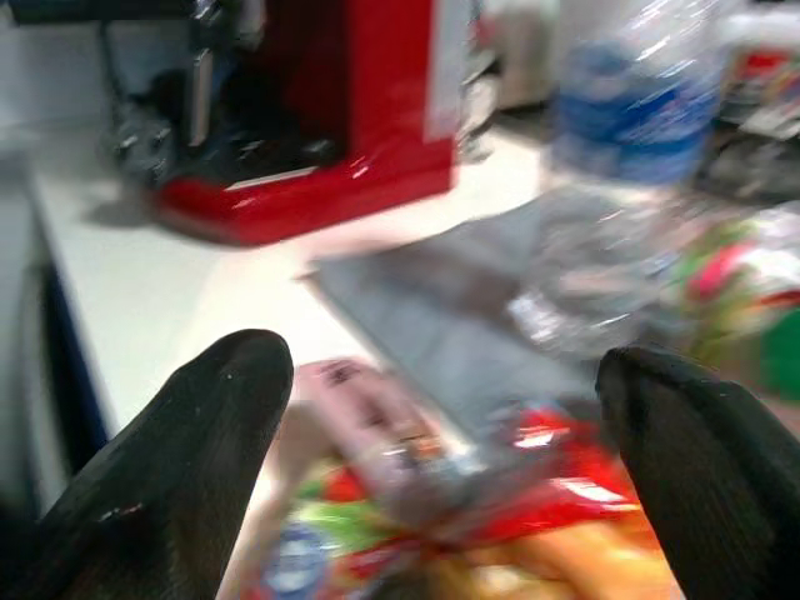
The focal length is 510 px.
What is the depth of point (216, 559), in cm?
7.1
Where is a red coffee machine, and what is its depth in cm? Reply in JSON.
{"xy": [304, 165], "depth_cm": 39.0}
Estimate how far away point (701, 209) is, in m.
0.444
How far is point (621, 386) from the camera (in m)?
0.093
